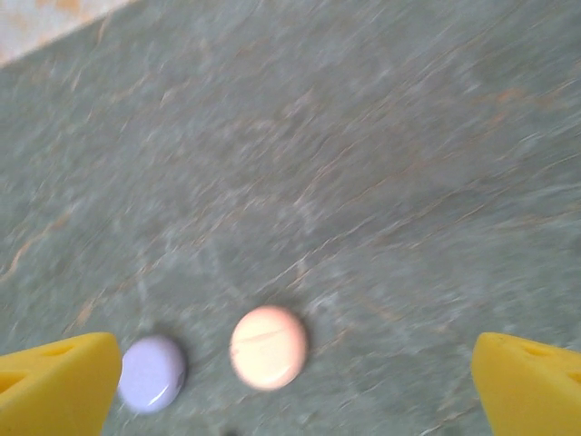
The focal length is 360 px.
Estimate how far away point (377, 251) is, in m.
0.232
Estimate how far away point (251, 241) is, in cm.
26.5
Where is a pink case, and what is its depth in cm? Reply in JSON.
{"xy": [268, 348], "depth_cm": 21.6}
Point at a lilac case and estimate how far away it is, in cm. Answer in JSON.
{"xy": [152, 373], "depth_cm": 24.0}
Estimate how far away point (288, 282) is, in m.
0.246
